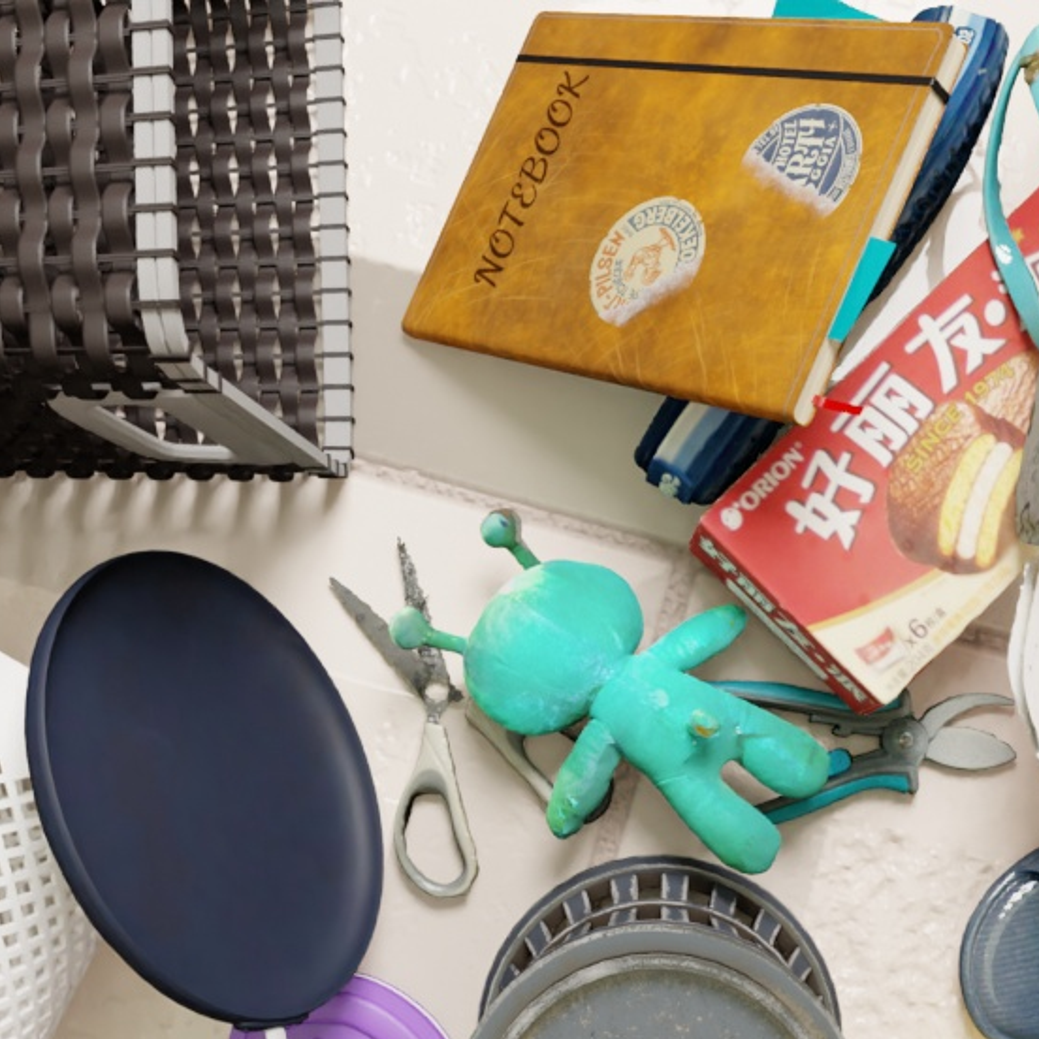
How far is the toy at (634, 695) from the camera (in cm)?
74.4
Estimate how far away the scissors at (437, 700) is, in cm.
78.4
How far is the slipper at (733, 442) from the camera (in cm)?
74.6
